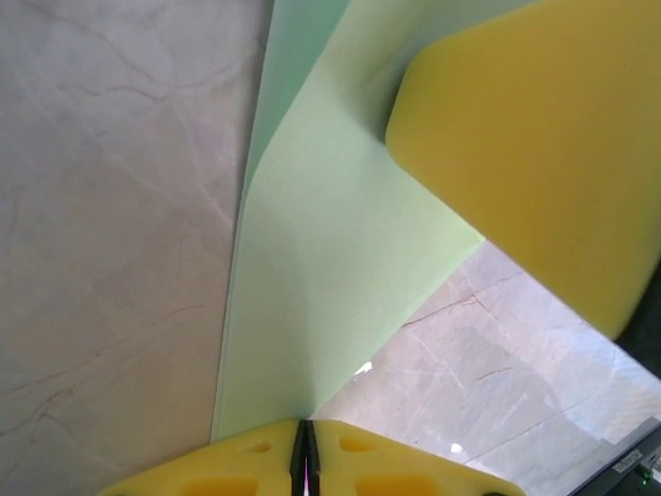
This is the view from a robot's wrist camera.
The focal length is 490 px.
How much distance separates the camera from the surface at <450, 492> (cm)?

6.4 centimetres

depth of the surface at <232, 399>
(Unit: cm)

7.7 centimetres

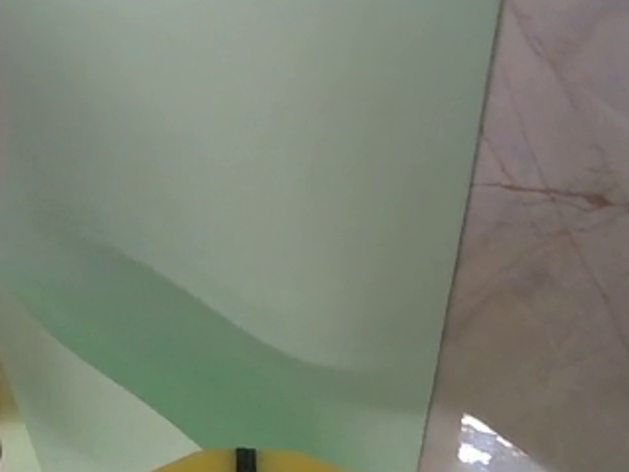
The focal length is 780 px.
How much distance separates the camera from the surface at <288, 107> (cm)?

10.9 centimetres

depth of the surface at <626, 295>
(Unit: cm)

9.2 centimetres

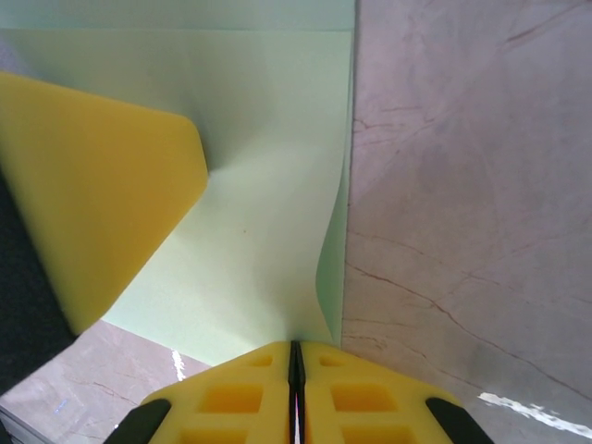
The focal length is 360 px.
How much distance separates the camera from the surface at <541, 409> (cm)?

6.9 centimetres

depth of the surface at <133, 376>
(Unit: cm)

14.2 centimetres

